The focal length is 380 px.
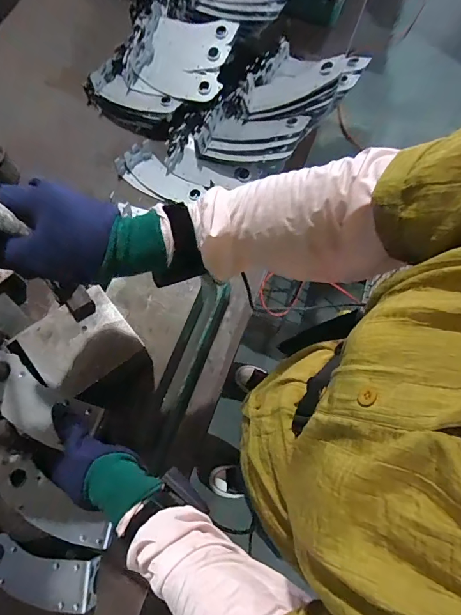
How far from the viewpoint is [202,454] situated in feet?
3.908

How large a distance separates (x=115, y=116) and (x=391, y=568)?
0.893 metres

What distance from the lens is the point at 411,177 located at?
0.286 meters

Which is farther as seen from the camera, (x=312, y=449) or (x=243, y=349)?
(x=243, y=349)

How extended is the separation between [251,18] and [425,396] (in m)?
0.886

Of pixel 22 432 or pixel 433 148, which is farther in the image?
pixel 22 432

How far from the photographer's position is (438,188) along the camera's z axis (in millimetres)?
269

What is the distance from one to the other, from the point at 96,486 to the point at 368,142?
2077 millimetres

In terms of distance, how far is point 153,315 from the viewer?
0.587m

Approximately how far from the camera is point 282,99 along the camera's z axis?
75.3 cm

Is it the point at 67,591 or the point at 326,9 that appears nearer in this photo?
the point at 67,591

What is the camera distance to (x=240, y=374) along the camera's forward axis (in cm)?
132.8

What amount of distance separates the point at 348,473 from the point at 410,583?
0.060 m

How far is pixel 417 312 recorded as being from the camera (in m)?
0.243

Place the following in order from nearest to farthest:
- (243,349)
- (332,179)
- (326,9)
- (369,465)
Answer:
(369,465)
(332,179)
(326,9)
(243,349)

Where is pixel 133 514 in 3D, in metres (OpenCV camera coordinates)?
(-0.100, 0.212, 0.366)

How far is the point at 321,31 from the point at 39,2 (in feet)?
2.212

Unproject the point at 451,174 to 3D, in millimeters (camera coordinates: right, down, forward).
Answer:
(149, -88, 266)

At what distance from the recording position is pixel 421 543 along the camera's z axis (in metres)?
0.184

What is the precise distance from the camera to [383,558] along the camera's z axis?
7.80 inches

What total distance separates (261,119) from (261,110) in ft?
0.052

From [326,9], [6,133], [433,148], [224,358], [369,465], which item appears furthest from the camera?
[326,9]

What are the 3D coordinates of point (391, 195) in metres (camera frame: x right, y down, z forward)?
(0.125, -0.086, 0.304)
